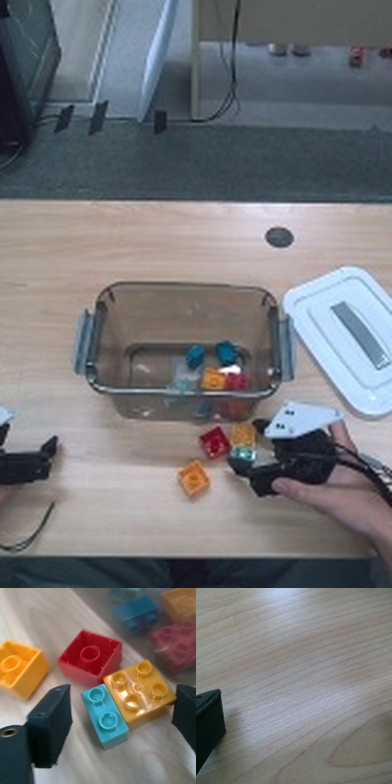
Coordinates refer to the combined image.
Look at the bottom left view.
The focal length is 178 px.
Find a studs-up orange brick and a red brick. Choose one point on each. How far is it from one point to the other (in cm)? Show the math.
Studs-up orange brick: pixel (139, 689), depth ≈ 10.0 cm
Red brick: pixel (91, 661), depth ≈ 11.2 cm
Gap in the image plane ≈ 3.3 cm
Depth gap = 11.2 − 10.0 = 1.2 cm
Distance = √(gap in the image plane² + depth gap²) = √(3.3² + 1.2²) = 3.5 cm
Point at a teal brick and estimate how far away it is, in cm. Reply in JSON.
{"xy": [104, 718], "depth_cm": 9.3}
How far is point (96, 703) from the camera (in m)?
0.097
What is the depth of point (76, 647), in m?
0.125
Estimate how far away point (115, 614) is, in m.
0.139
